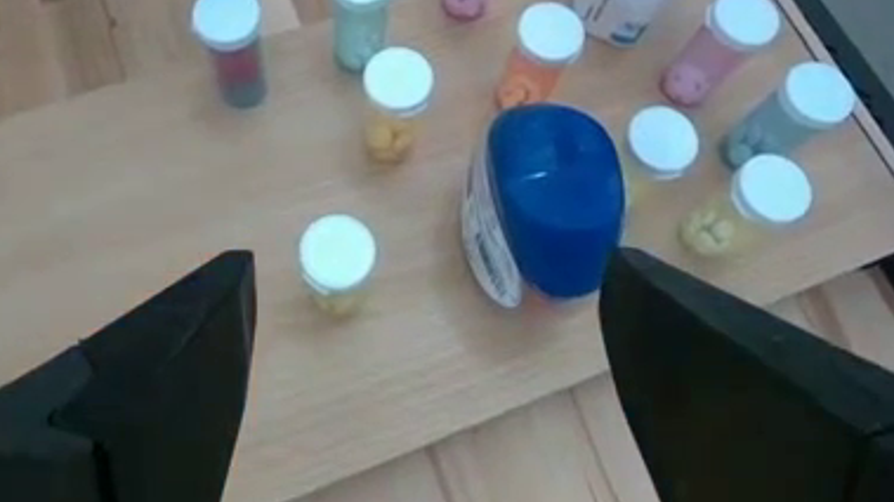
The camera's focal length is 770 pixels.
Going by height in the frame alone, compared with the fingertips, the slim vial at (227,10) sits higher.
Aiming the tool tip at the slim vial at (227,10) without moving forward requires 63 millimetres to the left and 1 millimetre up.
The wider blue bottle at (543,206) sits 143 millimetres from the gripper's fingertips.
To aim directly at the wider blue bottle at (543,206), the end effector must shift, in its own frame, down.
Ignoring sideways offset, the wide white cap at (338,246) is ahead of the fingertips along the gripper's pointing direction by 143 millimetres.
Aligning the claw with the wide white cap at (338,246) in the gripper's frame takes 18 millimetres to the left and 69 millimetres down.
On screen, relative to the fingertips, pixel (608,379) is lower.
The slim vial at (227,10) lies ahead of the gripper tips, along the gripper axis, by 207 millimetres.
